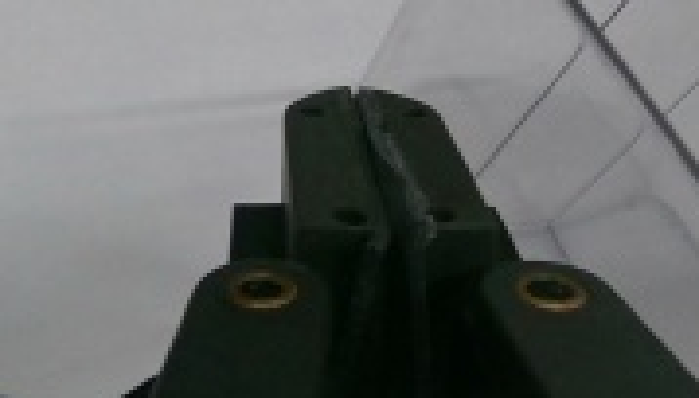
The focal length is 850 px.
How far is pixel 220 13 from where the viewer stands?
0.209m

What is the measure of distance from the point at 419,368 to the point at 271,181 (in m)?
0.106

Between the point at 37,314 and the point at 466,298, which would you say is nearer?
the point at 466,298

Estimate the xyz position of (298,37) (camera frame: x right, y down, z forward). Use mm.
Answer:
(-13, -41, 214)

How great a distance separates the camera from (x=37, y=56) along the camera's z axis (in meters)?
0.181

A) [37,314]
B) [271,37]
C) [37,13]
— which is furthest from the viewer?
[271,37]

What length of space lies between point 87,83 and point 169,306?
0.056 metres

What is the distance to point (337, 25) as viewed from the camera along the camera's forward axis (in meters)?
0.221

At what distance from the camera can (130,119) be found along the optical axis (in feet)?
0.592

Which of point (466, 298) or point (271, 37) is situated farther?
point (271, 37)

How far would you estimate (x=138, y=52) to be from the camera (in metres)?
0.192

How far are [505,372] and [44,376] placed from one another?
0.100 meters

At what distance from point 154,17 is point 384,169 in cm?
12.3

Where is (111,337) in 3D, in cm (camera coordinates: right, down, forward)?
(-4.3, 2.5, 15.2)

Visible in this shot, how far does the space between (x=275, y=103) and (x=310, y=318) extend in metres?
0.132

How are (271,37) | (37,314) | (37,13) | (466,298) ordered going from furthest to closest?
(271,37) > (37,13) > (37,314) > (466,298)

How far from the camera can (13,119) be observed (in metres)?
0.170

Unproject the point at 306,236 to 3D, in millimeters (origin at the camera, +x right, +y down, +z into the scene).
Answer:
(-4, 4, 83)

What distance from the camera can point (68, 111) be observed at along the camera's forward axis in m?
0.176

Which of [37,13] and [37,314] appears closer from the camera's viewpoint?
[37,314]

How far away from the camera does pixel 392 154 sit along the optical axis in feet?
0.316

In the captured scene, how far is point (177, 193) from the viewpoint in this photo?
0.572 feet

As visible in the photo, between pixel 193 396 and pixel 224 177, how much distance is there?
12.2 cm
